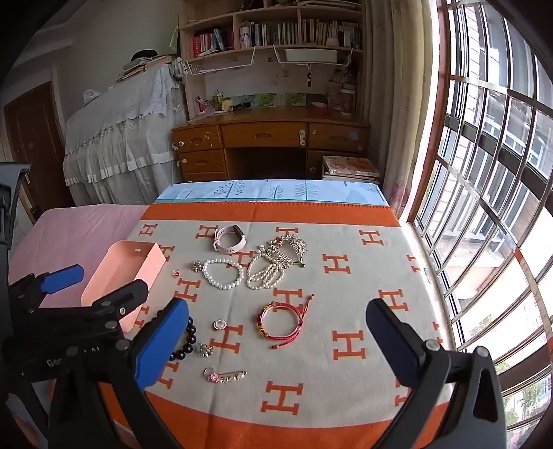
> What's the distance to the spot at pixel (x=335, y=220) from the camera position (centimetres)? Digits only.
44.9
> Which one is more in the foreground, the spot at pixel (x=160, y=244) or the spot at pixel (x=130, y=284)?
spot at pixel (x=130, y=284)
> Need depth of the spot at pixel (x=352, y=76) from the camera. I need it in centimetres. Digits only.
105.6
